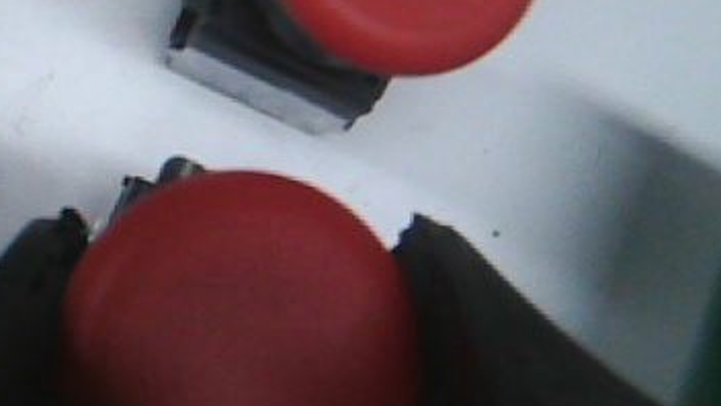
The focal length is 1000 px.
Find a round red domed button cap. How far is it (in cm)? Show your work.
Pixel: (240, 361)
Opposite edges: (62, 375), (416, 375)
Span in the image = 416 - 62 = 354 px
True span ~ 3.7 cm
Distance = focal length * true span / span in the image = 1000 * 3.7 / 354 = 10.5 cm
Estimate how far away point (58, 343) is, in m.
0.107
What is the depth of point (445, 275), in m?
0.108
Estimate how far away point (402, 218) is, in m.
0.201
